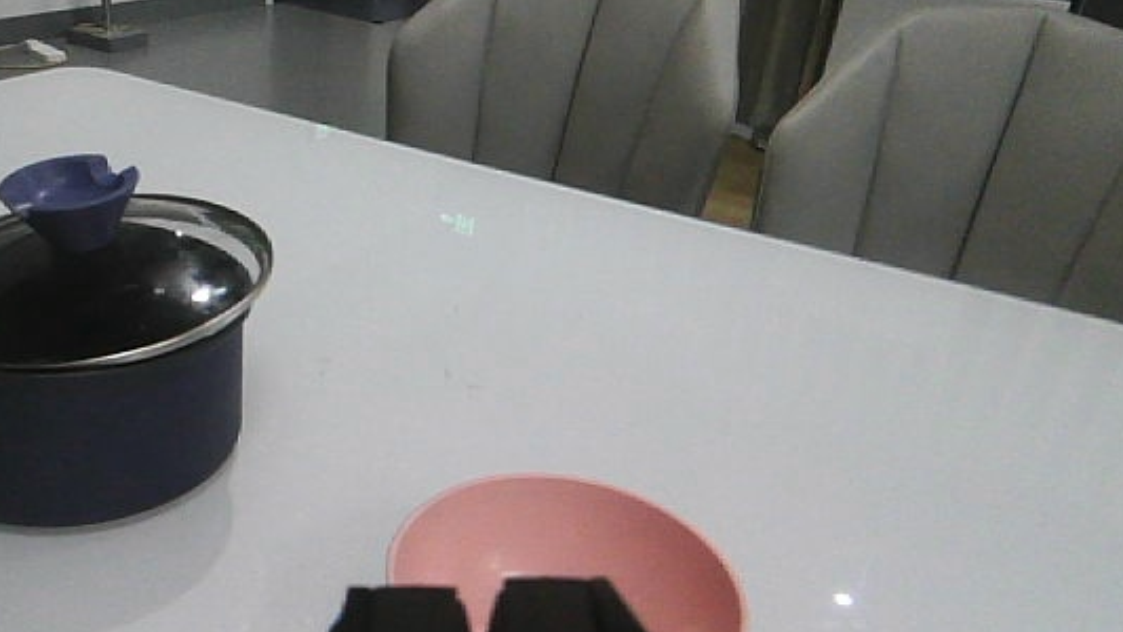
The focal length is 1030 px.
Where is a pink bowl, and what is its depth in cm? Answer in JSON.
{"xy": [597, 555], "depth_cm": 45.1}
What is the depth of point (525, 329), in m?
0.705
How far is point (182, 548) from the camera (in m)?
0.471
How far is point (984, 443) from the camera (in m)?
0.635
